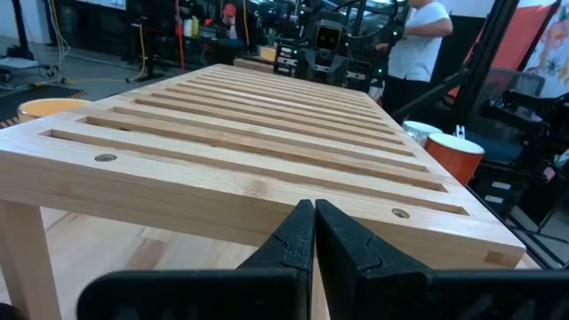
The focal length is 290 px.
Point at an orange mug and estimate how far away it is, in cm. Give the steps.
Pixel: (459, 155)
Edge pixels: (426, 139), (476, 168)
Size in the image = √((476 − 426)² + (168 − 139)²) = 58 px
Physical size ≈ 9.6 cm
Distance = focal length × physical size / size in the image = 290 × 9.6 / 58 = 48.0 cm
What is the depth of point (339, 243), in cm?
7.2
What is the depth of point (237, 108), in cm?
26.3
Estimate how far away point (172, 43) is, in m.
5.09
